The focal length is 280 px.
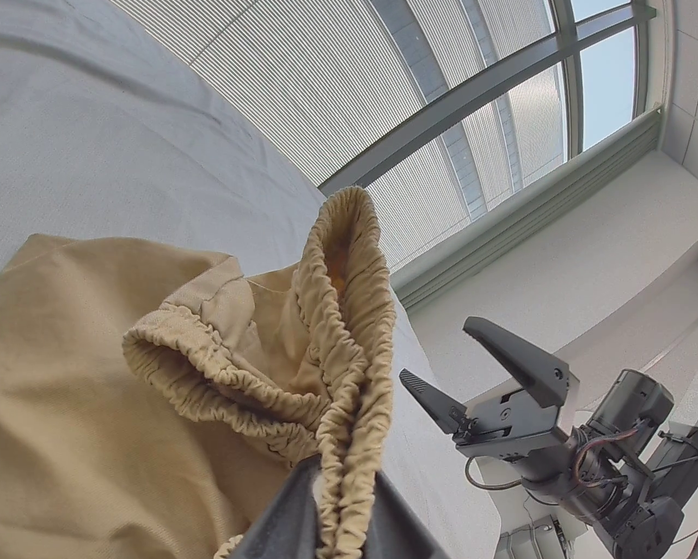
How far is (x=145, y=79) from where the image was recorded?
39.3 cm

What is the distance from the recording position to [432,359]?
1846 millimetres

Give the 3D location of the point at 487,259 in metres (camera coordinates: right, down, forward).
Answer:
(0.972, -0.154, 1.892)

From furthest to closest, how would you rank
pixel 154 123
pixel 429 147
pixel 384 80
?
pixel 429 147, pixel 384 80, pixel 154 123

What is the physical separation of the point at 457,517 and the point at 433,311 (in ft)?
5.328

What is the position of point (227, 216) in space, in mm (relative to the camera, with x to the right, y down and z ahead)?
(-172, -93, 384)

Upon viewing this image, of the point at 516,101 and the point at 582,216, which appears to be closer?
the point at 516,101

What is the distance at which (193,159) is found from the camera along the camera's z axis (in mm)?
390

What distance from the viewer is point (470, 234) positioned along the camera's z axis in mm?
1729

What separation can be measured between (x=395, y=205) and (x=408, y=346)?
0.877 metres

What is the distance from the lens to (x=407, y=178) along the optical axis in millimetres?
1424

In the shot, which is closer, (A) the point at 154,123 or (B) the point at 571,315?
(A) the point at 154,123

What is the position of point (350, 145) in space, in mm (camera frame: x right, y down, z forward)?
(14, -649, 1313)

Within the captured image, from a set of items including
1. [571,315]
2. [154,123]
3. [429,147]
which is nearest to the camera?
[154,123]

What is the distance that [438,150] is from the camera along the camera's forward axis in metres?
1.356

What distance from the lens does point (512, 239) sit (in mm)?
1832

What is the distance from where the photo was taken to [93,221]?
18.2cm

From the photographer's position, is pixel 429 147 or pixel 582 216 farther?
pixel 582 216

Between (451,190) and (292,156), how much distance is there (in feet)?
2.919

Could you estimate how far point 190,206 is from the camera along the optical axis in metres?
0.318

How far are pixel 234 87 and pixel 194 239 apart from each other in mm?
994

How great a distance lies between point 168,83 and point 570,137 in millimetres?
2212

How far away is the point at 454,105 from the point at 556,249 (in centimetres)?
127.0
